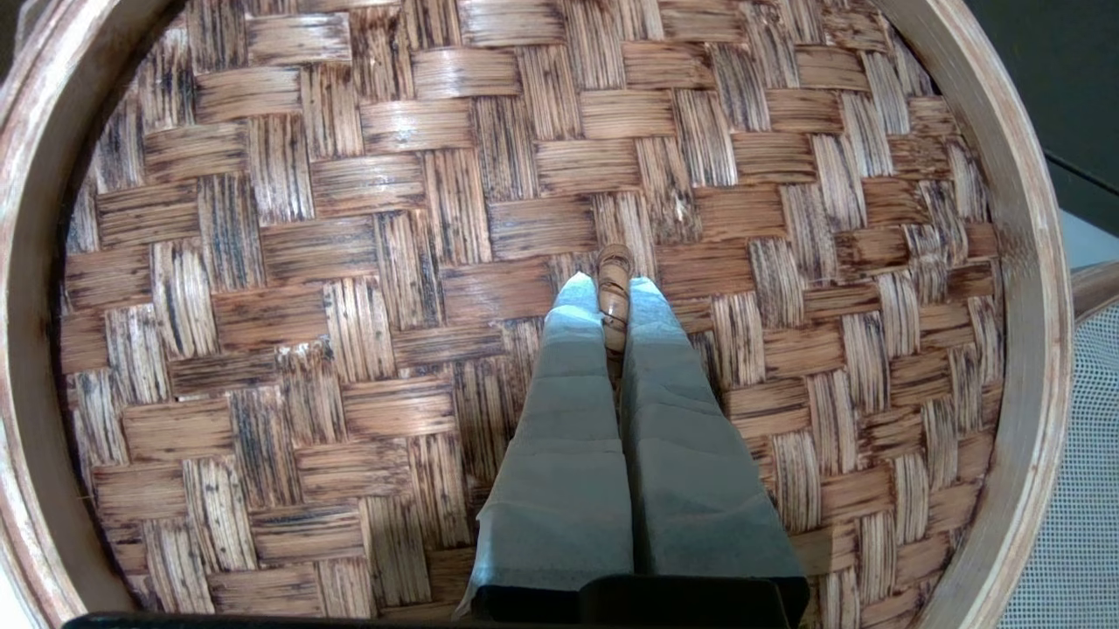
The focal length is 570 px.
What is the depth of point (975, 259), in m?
0.157
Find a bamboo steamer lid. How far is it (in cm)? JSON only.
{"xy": [374, 162], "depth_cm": 12.9}
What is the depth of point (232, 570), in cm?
12.4
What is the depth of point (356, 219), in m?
0.127
